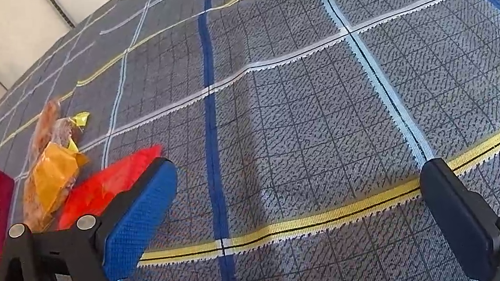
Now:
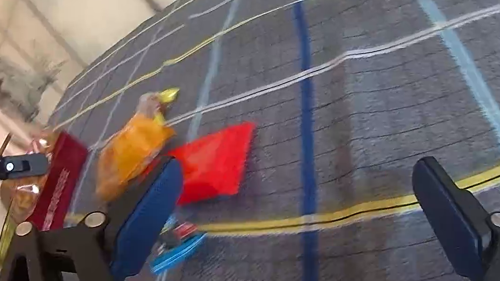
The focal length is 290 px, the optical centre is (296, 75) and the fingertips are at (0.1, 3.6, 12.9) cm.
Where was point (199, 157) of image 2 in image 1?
[111, 185]
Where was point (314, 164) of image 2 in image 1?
[223, 185]
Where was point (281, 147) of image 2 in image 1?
[189, 169]
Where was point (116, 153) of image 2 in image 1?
[36, 184]
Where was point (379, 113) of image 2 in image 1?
[283, 128]
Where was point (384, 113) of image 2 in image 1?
[288, 127]
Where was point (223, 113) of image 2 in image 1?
[132, 136]
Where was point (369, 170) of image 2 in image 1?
[275, 189]
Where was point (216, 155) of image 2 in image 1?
[126, 181]
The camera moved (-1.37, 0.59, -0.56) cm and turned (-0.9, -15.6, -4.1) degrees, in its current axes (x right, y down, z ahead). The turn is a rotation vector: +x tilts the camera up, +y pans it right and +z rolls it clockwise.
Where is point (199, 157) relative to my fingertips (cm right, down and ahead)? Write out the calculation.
Same point in image 1: (111, 185)
Lens distortion: too large to triangulate
Estimated depth: about 18.1 cm
Right of the camera: about -6.5 cm
Down from the camera: about 5.5 cm
From the fingertips = (right, down, depth) - fingertips = (-6.5, 5.5, 18.1) - (0.1, 3.6, 12.9) = (-6.6, 1.9, 5.2) cm
Between the fingers? no
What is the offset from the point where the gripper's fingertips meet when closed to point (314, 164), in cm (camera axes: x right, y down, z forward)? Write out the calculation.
Same point in image 1: (223, 185)
Lens distortion: too large to triangulate
Estimated depth: about 15.5 cm
Right of the camera = (x - centre x) * depth / focal length = (314 - 296) * 15.5 / 290 = 1.0 cm
Down from the camera = (y - centre y) * depth / focal length = (164 - 75) * 15.5 / 290 = 4.8 cm
From the fingertips = (right, down, depth) - fingertips = (1.0, 4.8, 15.5) - (0.1, 3.6, 12.9) = (0.9, 1.2, 2.6) cm
Between the fingers? no
